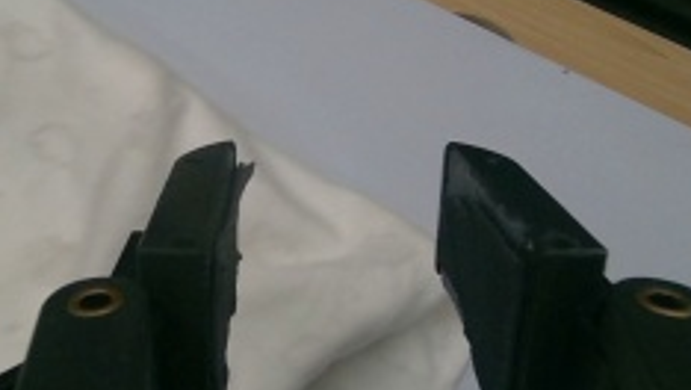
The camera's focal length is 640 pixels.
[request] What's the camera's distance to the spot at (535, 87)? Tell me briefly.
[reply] Roughly 289 millimeters from the viewpoint.
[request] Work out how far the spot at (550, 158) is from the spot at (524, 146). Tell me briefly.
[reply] Looks like 11 millimeters.
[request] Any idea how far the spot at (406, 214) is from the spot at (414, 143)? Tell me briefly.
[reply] Estimated: 36 millimeters.
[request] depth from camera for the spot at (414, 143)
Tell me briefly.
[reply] Close to 252 millimeters.
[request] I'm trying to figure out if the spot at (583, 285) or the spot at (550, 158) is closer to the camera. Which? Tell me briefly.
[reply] Looks like the spot at (583, 285).
